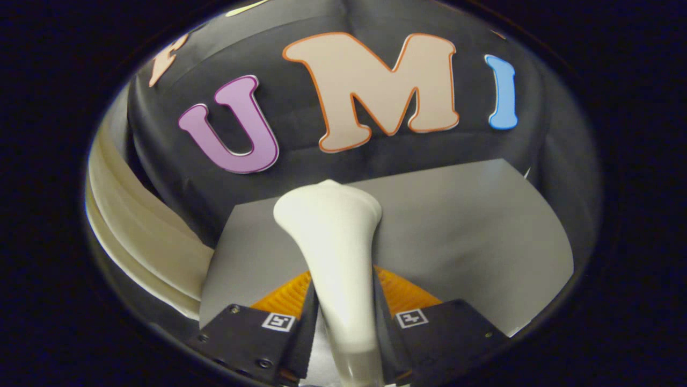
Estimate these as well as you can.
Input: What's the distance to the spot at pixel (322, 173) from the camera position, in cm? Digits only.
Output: 41.0
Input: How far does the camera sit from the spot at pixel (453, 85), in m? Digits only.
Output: 0.248
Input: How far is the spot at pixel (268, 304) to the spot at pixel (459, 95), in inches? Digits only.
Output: 19.7
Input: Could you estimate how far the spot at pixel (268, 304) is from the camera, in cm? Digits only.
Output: 7.5
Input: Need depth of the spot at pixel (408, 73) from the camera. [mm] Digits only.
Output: 240
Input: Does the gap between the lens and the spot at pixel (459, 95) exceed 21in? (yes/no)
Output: no
